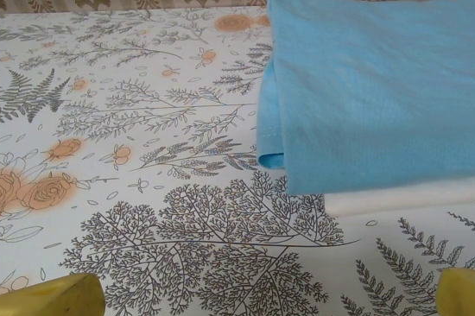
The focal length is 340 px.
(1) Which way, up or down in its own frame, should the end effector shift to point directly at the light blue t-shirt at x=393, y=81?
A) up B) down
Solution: A
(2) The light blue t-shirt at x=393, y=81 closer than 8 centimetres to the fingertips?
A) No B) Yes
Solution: A
